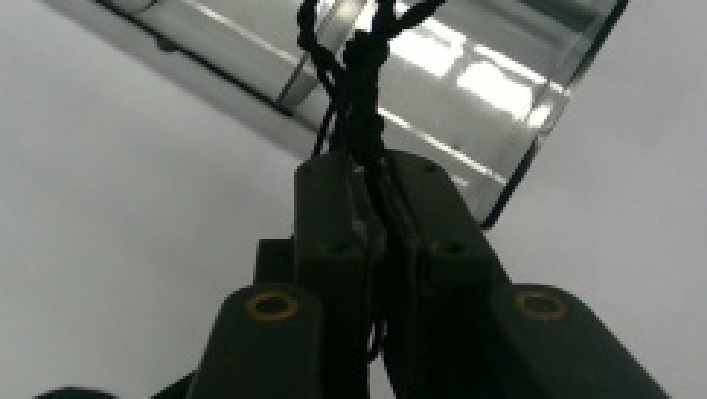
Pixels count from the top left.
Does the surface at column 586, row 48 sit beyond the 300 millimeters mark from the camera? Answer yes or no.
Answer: no
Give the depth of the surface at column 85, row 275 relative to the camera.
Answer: 20.4 centimeters
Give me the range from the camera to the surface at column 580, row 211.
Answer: 18.6 centimeters
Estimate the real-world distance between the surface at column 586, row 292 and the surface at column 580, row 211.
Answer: 2.3 centimeters
